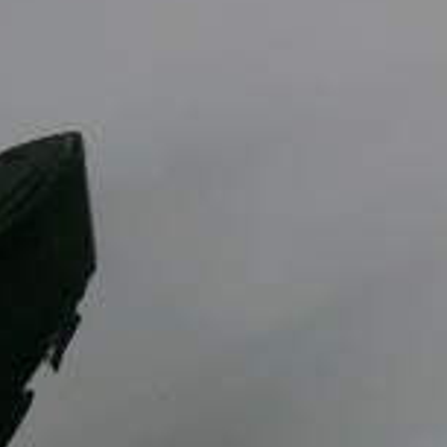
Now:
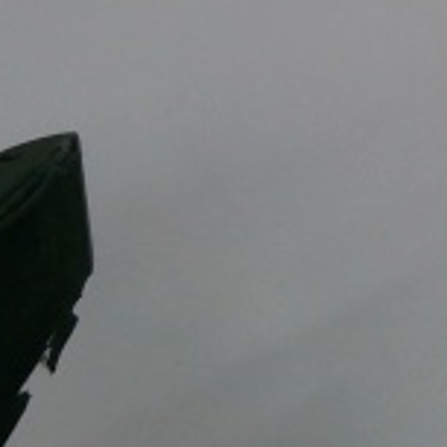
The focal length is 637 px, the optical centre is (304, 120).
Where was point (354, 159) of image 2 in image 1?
[353, 166]
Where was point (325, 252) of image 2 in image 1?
[324, 270]
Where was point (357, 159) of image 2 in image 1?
[356, 166]
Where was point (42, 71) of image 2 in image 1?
[11, 65]
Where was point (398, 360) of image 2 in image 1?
[407, 392]
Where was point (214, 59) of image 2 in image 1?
[200, 55]
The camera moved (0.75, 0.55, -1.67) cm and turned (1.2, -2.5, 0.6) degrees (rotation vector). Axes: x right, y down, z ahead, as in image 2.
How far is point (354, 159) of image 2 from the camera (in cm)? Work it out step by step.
Match in image 1: (353, 166)
Lens distortion: small
Without the rotation = (353, 166) rotated by (-1.2, 2.5, -0.6) degrees = (382, 179)
Disparity in x = 382 - 354 = 28 px
Pixels from centre = 382 - 304 = 78 px
Depth = (focal length × move right - pixels from centre × move ahead) / disparity = (637 × 0.75 - 78 × (-1.67)) / 28 = (477.75 - (-130.26)) / 28 = 608.01 / 28 = 21.7 cm
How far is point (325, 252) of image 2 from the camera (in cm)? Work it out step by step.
Match in image 1: (324, 270)
Lens distortion: small
Without the rotation = (324, 270) rotated by (-1.2, 2.5, -0.6) degrees = (354, 284)
Disparity in y = 284 - 252 = 32 px
Pixels from centre = 284 - 120 = 164 px
Depth = (focal length × move down - pixels from centre × move ahead) / disparity = (637 × 0.55 - 164 × (-1.67)) / 32 = (350.35 - (-273.88)) / 32 = 624.23 / 32 = 19.5 cm
